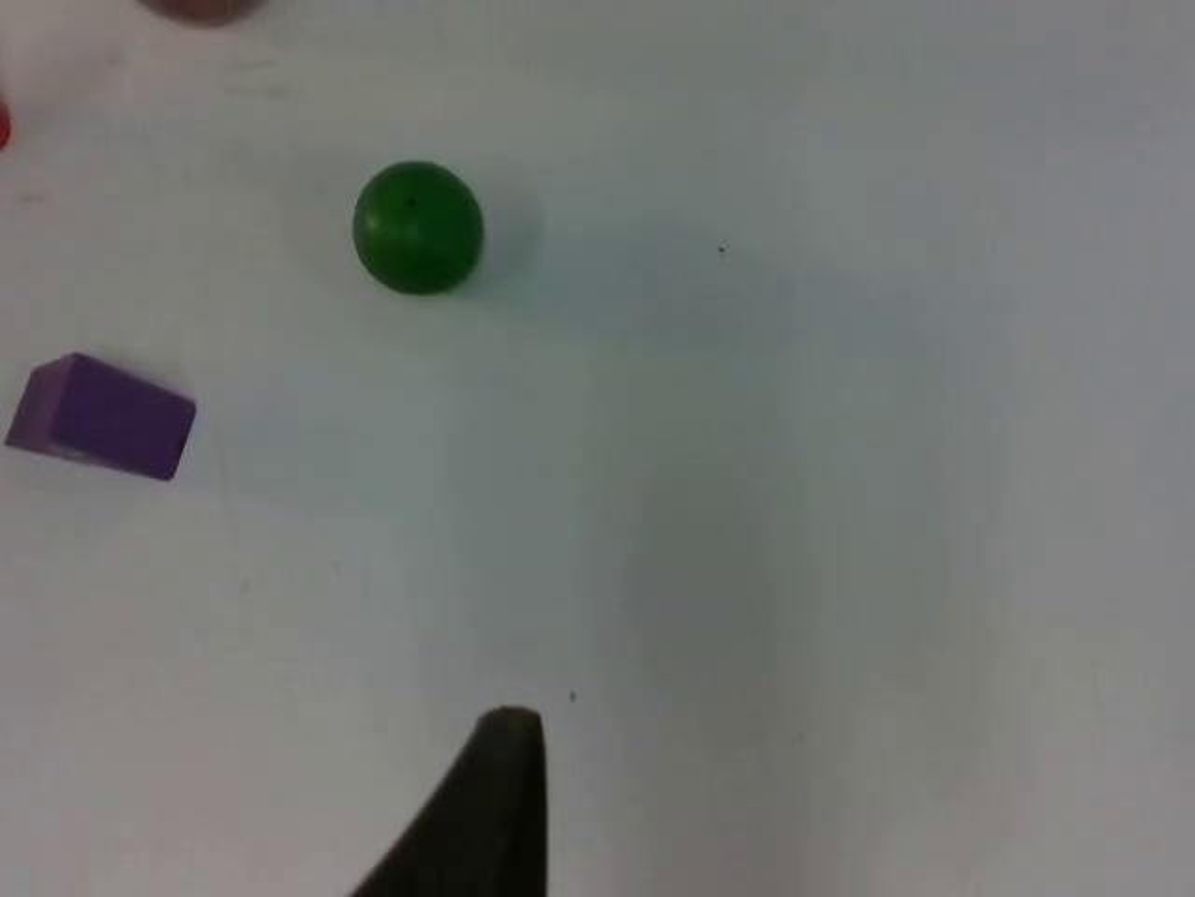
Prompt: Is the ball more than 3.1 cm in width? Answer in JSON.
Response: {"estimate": true}

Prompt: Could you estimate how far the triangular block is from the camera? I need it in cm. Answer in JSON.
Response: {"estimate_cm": 36.9}

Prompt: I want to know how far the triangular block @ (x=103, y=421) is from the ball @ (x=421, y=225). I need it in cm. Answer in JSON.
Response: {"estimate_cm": 12.0}

